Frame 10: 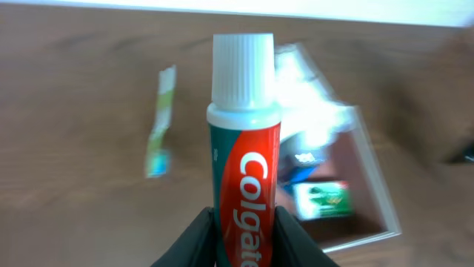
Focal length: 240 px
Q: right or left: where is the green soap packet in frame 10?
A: right
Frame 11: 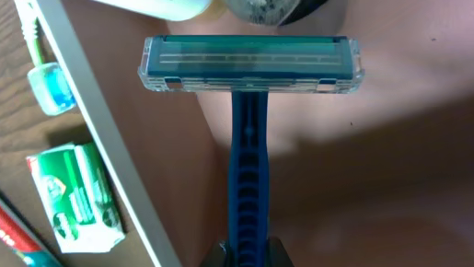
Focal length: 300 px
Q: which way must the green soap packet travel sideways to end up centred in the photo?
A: right
